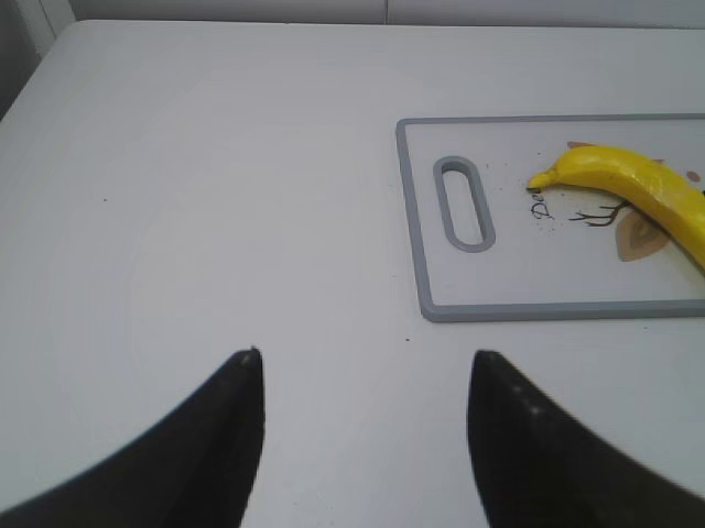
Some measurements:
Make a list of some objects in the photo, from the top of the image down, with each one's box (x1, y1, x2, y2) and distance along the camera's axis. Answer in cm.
gray cutting board: [397, 114, 705, 321]; 42.8 cm
yellow banana: [528, 145, 705, 270]; 43.5 cm

